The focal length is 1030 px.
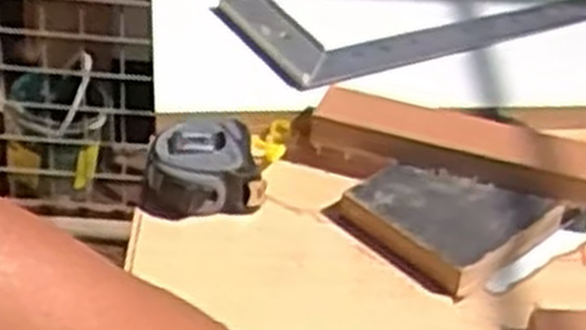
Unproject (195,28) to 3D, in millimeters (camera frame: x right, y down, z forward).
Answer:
(-87, -121, 921)

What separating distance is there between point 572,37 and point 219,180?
14.11 inches

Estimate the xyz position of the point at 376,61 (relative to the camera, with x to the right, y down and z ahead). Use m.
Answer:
(0.064, -0.079, 0.785)

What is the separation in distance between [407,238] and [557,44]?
11.78 inches

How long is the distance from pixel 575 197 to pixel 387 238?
123mm

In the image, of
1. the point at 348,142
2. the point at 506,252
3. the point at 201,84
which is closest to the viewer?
the point at 506,252

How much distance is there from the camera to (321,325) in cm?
59.2

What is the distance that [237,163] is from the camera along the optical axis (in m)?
0.64

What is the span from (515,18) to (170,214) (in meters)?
0.37

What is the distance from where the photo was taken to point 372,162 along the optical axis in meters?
0.68

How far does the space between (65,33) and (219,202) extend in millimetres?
1064

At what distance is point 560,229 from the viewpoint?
2.111 ft

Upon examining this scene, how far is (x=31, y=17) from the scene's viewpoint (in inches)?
64.23

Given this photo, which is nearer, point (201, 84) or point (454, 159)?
point (454, 159)

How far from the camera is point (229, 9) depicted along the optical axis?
0.84 m

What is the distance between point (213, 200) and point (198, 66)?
328 mm

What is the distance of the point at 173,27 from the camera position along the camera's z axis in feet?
3.07

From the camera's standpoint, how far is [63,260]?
1.015 feet

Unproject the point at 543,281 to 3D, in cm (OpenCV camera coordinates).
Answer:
(15.2, 7.1, 61.7)

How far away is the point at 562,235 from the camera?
64.5cm

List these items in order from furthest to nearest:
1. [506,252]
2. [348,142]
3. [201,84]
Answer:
[201,84], [348,142], [506,252]
